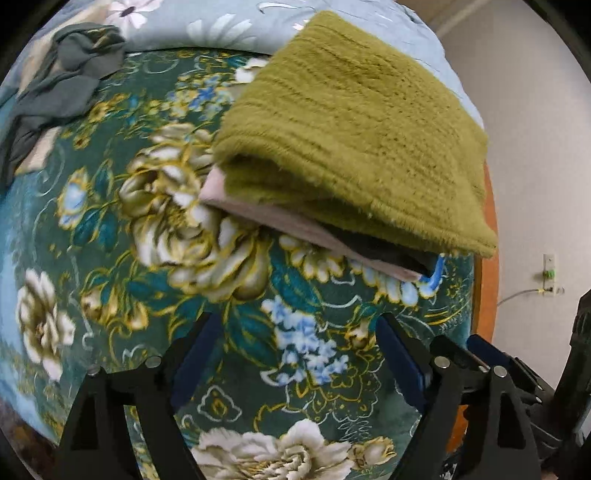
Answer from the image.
How far apart, point to point, are the folded olive-green knit sweater at (352, 121) and the floral teal blanket at (148, 221)?
(a) 634 mm (b) 147 mm (c) 239 mm (d) 390 mm
-> c
How far is the floral teal blanket at (148, 221) from me, looking through this camera?
(a) 452 mm (b) 230 mm (c) 888 mm
-> b
I want to know how far the point at (328, 349) is from the folded pink garment at (259, 217).
(a) 111 mm (b) 182 mm
-> b
